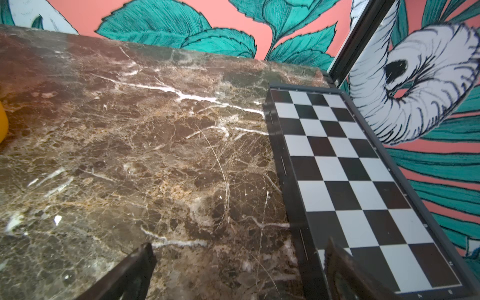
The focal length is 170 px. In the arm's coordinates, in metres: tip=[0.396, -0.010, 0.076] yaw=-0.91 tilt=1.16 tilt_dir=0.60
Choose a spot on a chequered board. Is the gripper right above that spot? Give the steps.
Chequered board: pixel (350, 169)
Going straight down, the gripper lands at: (228, 268)
Offset right in the image ≈ 0.124 m
Offset up in the image ≈ 0.081 m
Image right, in the arm's axes = (cos(yaw), sin(yaw)) = (cos(-0.91), sin(-0.91)) = (0.614, -0.790)
Image up, in the arm's axes = (-sin(yaw), cos(yaw)) = (0.790, 0.614)
Move = offset right · image right + offset up · image up = 0.124 · (0.614, -0.790) + 0.081 · (0.790, 0.614) = (0.140, -0.048) m
Goal = tip + move = (0.396, -0.010) + (0.140, -0.048) = (0.536, -0.058) m
Length of the move = √(0.140² + (-0.048)²) = 0.148 m
Lined up (within 0.02 m)? 0.148 ≥ 0.02, so no
